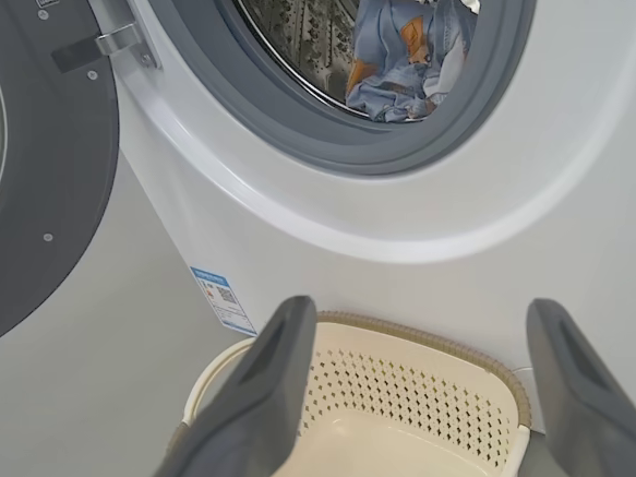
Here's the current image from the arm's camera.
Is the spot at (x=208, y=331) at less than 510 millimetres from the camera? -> No.
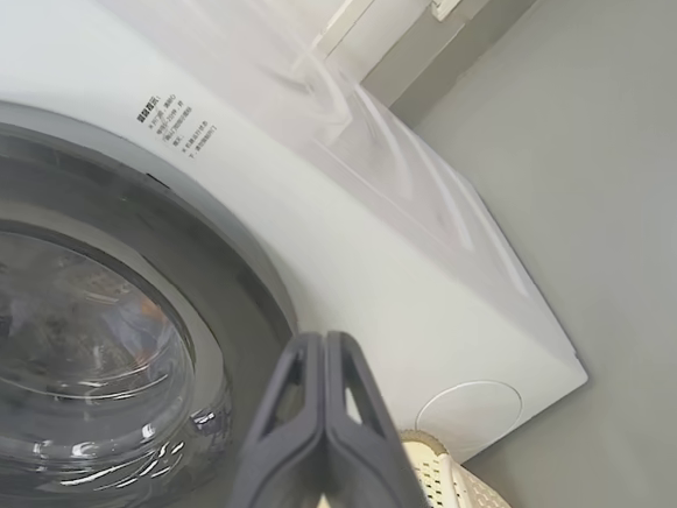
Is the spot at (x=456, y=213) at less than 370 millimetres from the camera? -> No.
